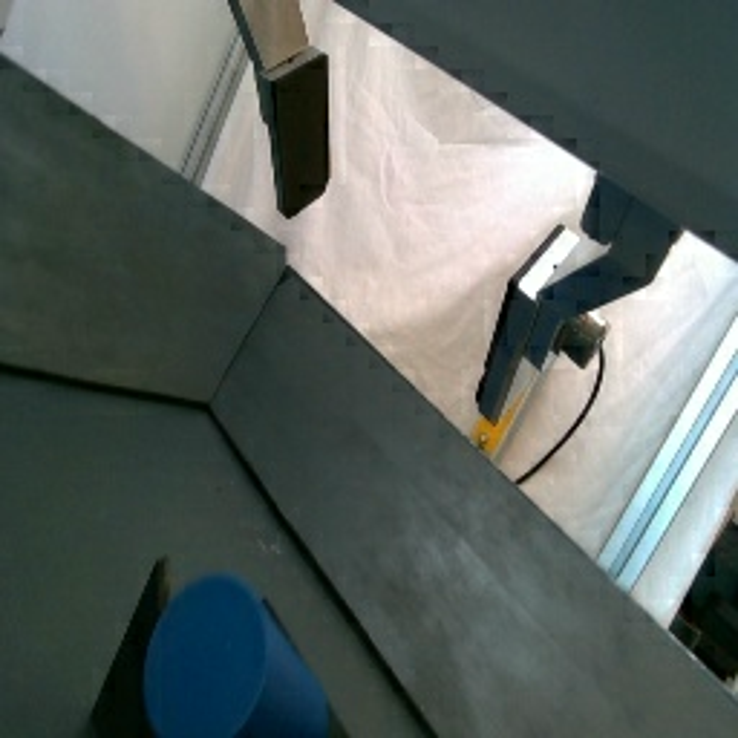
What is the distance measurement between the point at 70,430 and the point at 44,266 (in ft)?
0.386

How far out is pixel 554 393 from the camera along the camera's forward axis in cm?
57.0

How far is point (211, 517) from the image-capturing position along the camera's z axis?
1.324 feet

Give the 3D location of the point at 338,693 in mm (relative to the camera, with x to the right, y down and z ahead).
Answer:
(-16, 182, 340)

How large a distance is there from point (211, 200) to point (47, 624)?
0.427 m

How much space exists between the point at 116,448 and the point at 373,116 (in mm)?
581

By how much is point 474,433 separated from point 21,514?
46.1 centimetres

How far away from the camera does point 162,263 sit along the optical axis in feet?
1.650

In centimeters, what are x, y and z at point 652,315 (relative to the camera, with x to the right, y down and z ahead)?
(34.5, -5.0, 52.8)

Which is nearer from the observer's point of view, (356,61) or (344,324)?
(344,324)

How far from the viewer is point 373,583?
422 mm

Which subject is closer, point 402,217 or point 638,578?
point 638,578

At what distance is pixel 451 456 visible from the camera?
1.642 ft

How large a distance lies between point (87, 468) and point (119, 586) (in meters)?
0.097

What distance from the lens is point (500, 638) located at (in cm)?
39.6

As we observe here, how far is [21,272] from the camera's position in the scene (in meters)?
0.382

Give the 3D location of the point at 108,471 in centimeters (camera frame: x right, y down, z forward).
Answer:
(-20.4, 6.0, 36.3)

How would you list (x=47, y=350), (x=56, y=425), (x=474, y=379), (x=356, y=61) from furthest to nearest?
(x=356, y=61), (x=474, y=379), (x=47, y=350), (x=56, y=425)

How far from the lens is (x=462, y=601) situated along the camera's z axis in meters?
0.413

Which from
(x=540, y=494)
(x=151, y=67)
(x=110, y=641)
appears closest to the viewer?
(x=110, y=641)

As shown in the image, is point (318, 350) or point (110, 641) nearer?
point (110, 641)

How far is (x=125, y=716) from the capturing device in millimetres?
213

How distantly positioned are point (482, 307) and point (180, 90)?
70.9 cm
